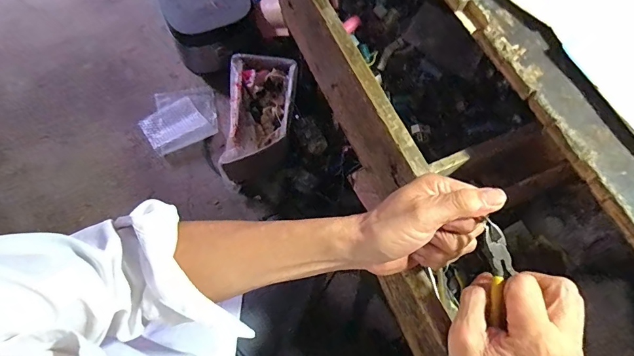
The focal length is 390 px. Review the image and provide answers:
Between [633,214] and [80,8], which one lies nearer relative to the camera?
[633,214]

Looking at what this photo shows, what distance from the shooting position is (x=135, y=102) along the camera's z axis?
1252 millimetres

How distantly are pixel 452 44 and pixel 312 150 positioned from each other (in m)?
0.64

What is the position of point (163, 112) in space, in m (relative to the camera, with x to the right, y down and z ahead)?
(-0.473, -0.201, 1.216)

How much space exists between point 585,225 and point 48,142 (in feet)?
4.28

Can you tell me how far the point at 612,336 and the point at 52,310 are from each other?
52.0 centimetres

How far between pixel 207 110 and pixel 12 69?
0.60 meters

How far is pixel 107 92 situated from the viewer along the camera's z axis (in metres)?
1.25

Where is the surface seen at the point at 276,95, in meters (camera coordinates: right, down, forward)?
(-0.115, -0.236, 1.123)

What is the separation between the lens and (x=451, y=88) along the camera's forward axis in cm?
50.7

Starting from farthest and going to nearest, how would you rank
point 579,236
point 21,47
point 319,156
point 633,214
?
1. point 21,47
2. point 319,156
3. point 579,236
4. point 633,214

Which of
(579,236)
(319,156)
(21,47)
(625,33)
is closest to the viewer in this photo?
(625,33)

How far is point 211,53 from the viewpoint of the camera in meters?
1.22

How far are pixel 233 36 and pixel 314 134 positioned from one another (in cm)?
38.2

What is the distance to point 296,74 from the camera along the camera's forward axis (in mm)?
1116

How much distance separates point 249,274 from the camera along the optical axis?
14.43 inches

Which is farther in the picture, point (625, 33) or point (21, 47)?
point (21, 47)

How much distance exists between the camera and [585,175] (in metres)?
0.34

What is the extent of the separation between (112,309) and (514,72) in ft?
1.36

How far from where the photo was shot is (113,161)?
1170 mm

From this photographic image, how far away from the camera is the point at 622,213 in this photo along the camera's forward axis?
0.32 metres

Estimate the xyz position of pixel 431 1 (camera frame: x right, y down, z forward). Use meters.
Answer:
(0.151, -0.232, 0.519)

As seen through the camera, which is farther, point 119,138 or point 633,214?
point 119,138
